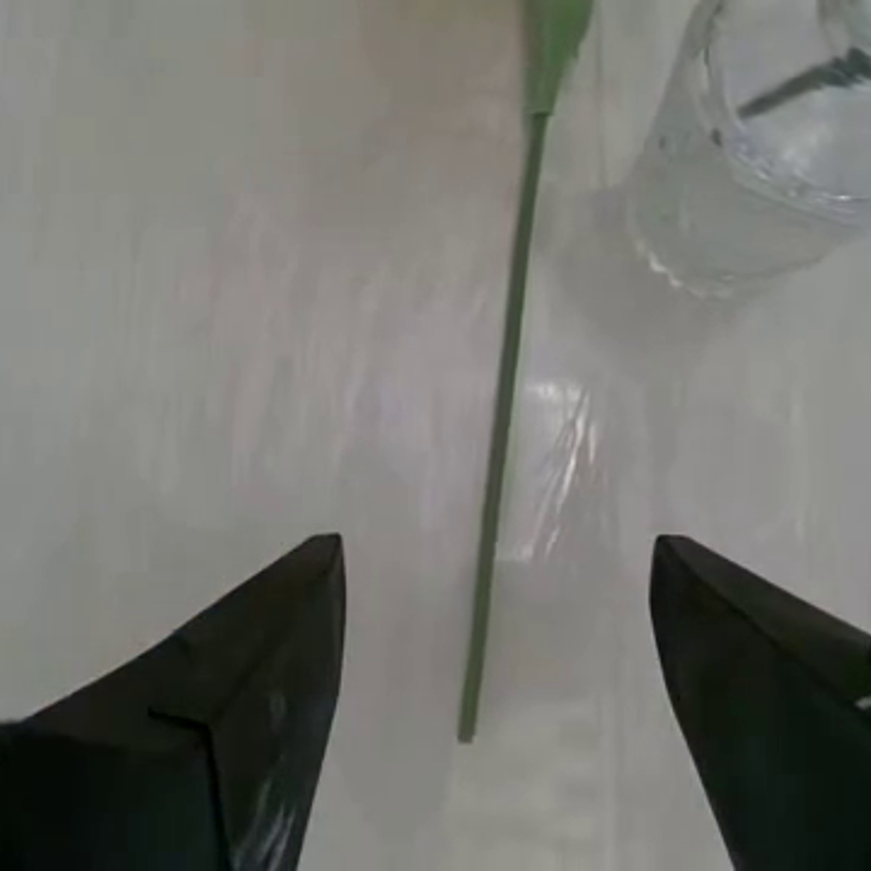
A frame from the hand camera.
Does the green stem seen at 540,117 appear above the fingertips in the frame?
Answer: yes
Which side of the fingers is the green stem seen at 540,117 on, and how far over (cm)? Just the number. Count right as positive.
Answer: 2.6
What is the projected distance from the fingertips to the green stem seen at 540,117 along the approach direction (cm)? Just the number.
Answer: 18.0
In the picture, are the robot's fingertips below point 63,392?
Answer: yes
